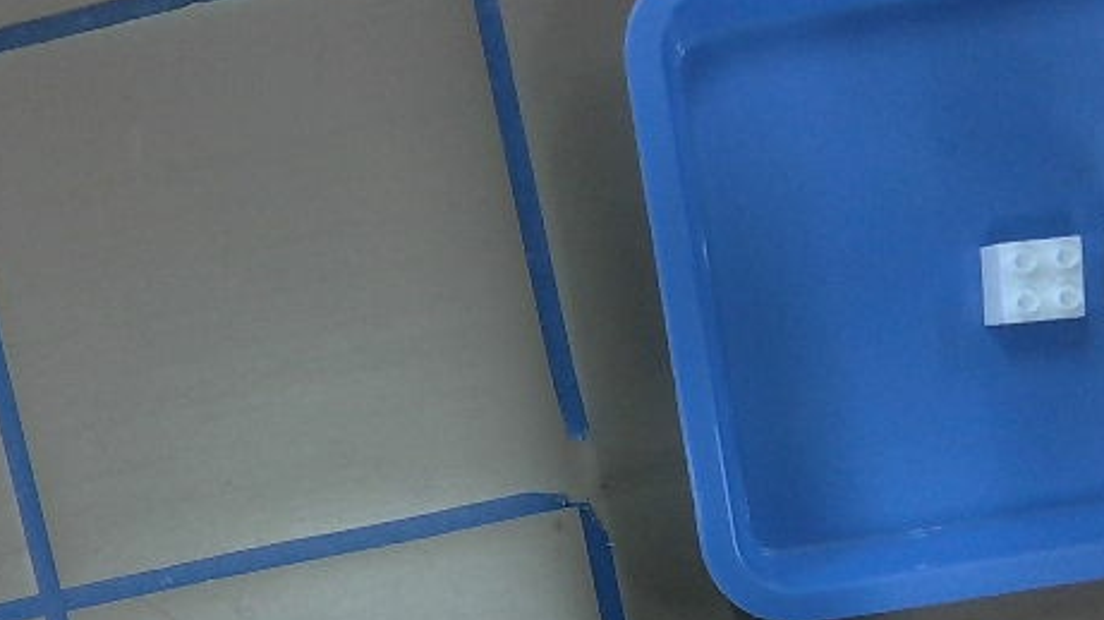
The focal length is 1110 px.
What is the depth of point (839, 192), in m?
0.457
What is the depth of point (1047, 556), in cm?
43.5
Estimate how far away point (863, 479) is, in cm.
46.7
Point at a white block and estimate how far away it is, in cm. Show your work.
Location: (1033, 278)
Edges: (984, 285), (1081, 276)
Apparent span = √((1081 - 984)² + (285 - 276)²) = 97 px
Actual span ≈ 3.7 cm
Distance = focal length · actual span / apparent span = 1110 · 3.7 / 97 = 42.3 cm
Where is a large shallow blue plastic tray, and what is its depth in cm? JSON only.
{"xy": [877, 99], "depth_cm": 45.2}
